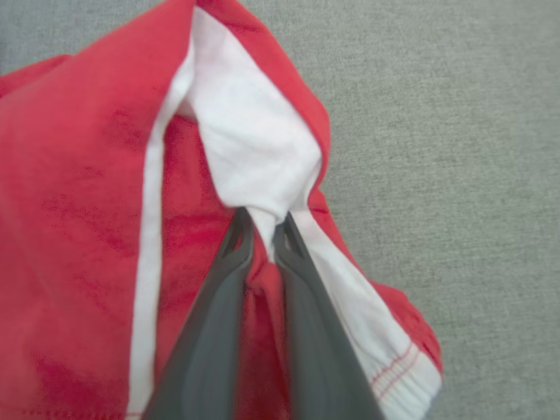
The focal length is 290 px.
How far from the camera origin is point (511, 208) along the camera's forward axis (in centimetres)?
13.0

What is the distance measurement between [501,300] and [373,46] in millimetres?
130

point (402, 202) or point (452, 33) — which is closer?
point (402, 202)

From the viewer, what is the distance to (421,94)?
0.459 feet

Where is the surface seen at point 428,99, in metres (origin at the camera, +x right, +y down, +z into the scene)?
(0.071, -0.053, 0.139)

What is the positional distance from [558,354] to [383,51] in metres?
0.154

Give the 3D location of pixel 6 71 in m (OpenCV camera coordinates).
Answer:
(-0.145, -0.074, 0.130)

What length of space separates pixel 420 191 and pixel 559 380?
9.4cm

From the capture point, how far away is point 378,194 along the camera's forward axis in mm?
126

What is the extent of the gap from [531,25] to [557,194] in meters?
0.101

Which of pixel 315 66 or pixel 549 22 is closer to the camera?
pixel 315 66

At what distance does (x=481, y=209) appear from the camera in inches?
5.07

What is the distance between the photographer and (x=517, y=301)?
4.82 inches

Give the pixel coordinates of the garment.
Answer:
(56,233)

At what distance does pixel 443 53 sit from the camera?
147 mm

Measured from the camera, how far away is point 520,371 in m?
0.117

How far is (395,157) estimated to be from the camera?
13.1cm
